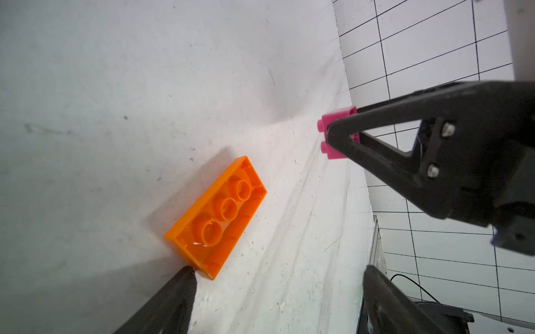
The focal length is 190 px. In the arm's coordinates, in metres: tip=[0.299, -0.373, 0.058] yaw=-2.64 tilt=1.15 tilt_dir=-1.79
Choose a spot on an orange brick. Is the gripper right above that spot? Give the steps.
Orange brick: at (215, 218)
Spot straight below the gripper: (224, 265)
Offset right in the picture ≈ -0.017 m
Offset up in the picture ≈ 0.025 m
Picture right, in the arm's axes = (cos(yaw), sin(yaw)) = (cos(-2.64), sin(-2.64)) = (-0.877, -0.481)
Picture up, in the arm's axes = (-sin(yaw), cos(yaw)) = (0.481, -0.877)
Move = offset right · picture right + offset up · picture up = -0.017 · (-0.877, -0.481) + 0.025 · (0.481, -0.877) = (0.027, -0.014) m
Goal = tip + move = (0.299, -0.373) + (0.027, -0.014) = (0.326, -0.387) m
Length of the move = √(0.027² + (-0.014)²) = 0.030 m
Lined up (within 0.02 m)? 0.030 ≥ 0.02, so no
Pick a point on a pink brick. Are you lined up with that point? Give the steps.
Pink brick: at (337, 115)
Spot straight below the gripper: (224, 265)
Offset right in the picture ≈ 0.039 m
Offset up in the picture ≈ 0.094 m
Picture right, in the arm's axes = (cos(yaw), sin(yaw)) = (cos(-2.64), sin(-2.64)) = (-0.877, -0.481)
Picture up, in the arm's axes = (-sin(yaw), cos(yaw)) = (0.481, -0.877)
Move = offset right · picture right + offset up · picture up = 0.039 · (-0.877, -0.481) + 0.094 · (0.481, -0.877) = (0.011, -0.101) m
Goal = tip + move = (0.299, -0.373) + (0.011, -0.101) = (0.310, -0.474) m
Length of the move = √(0.011² + (-0.101)²) = 0.102 m
Lined up (within 0.02 m)? 0.102 ≥ 0.02, so no
